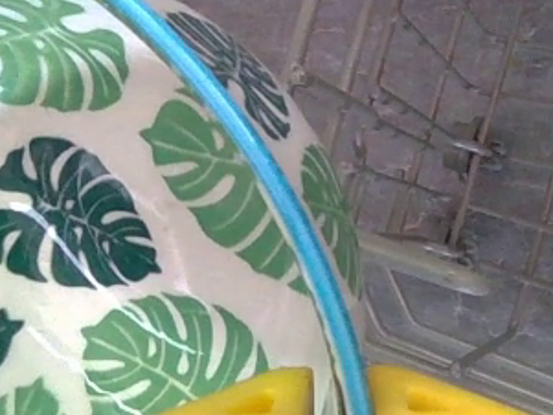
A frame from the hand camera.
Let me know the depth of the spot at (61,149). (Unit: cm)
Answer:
14.5 cm.
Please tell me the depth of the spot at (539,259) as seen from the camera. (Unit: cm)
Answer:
37.4 cm.
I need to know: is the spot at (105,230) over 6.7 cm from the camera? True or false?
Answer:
True.
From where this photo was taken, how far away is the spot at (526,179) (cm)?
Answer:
38.0 cm.
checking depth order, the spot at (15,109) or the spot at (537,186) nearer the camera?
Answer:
The spot at (15,109).
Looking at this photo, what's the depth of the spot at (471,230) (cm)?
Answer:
39.2 cm.
